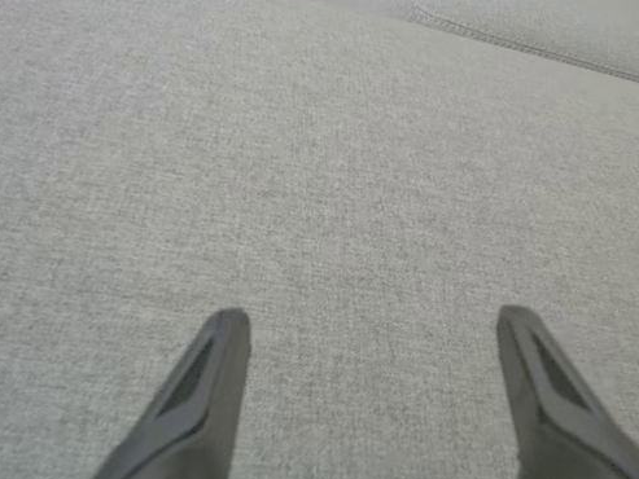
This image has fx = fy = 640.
Question: I'm trying to tell which is farther from the camera, the spot at pixel (438, 175) or the spot at pixel (427, 253).
Answer: the spot at pixel (438, 175)

Question: Say the depth of the spot at pixel (272, 277). (Unit: mm)
Answer: 187 millimetres

Question: Q: distance between the spot at pixel (42, 467) and the spot at pixel (252, 197), in mm?
Answer: 105 millimetres

Question: The spot at pixel (580, 79) closer than 200 millimetres to the lens? Write 1 for yes and 0 for no.
Answer: 0

Question: how far the spot at pixel (438, 175) from the spot at pixel (580, 79)
(Unit: mm)
Answer: 205 millimetres

